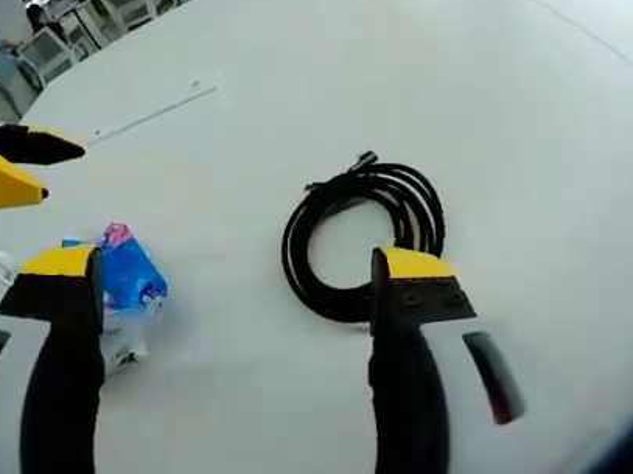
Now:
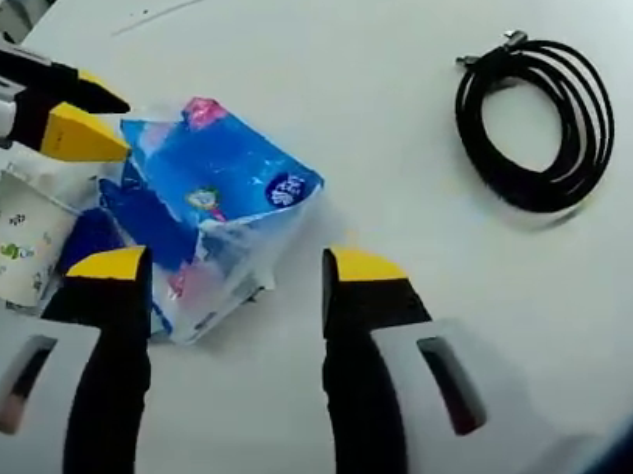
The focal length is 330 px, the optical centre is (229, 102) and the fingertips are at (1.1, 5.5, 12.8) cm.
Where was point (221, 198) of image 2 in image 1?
[116, 297]
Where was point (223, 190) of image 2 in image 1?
[118, 291]
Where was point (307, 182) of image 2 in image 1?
[161, 291]
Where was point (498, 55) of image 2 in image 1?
[343, 179]
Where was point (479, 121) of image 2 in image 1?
[305, 248]
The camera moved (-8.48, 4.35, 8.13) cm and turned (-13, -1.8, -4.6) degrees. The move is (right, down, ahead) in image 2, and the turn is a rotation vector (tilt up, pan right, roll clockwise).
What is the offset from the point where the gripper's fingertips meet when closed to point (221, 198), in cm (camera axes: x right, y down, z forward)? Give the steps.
In image 1: (116, 297)
Lens distortion: too large to triangulate
Estimated depth: about 15.8 cm
Right of the camera = (x - centre x) * depth / focal length = (221 - 229) * 15.8 / 330 = -0.4 cm
Down from the camera = (y - centre y) * depth / focal length = (198 - 102) * 15.8 / 330 = 4.6 cm
Offset = (right, down, depth) - fingertips = (-0.4, 4.6, 15.8) - (1.1, 5.5, 12.8) = (-1.5, -0.9, 3.0) cm
Between the fingers? no
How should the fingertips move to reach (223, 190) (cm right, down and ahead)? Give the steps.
In image 1: (118, 291)
Lens distortion: too large to triangulate
Estimated depth: about 16.3 cm
Right of the camera: about -0.3 cm
Down from the camera: about 4.5 cm
Offset = (right, down, depth) - fingertips = (-0.3, 4.5, 16.3) - (1.1, 5.5, 12.8) = (-1.4, -1.0, 3.5) cm
Between the fingers? no
